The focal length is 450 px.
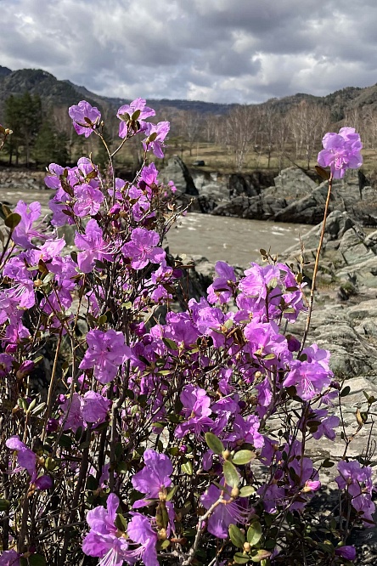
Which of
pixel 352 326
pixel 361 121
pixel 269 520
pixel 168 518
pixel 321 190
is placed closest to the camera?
pixel 168 518

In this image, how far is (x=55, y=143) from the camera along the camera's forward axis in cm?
4672

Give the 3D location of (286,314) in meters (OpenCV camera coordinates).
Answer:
(0.30, 0.10, 1.37)

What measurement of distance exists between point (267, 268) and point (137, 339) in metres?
0.54

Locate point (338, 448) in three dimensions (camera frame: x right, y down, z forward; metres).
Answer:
(0.81, 0.89, 2.43)

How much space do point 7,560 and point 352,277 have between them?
33.4ft

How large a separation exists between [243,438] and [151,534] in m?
0.45

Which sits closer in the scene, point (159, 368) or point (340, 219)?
point (159, 368)

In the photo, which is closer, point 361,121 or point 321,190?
point 321,190

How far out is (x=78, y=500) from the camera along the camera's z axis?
1.44 meters

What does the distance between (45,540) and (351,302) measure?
26.2 ft

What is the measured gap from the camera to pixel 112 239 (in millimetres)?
1517

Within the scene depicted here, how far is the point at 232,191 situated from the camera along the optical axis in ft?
128

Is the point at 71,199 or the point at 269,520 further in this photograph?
the point at 71,199

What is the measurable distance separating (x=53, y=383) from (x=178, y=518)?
1.56 ft

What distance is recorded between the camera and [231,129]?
6538 centimetres

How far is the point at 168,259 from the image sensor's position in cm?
521

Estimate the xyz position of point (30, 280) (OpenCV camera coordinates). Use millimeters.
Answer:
(-464, -9, 1319)

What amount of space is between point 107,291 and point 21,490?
68cm

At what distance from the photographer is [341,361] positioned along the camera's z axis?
13.3ft

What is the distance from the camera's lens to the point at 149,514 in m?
1.11

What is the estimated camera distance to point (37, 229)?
1.38 meters

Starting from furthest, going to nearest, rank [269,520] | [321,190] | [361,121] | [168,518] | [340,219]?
1. [361,121]
2. [321,190]
3. [340,219]
4. [269,520]
5. [168,518]
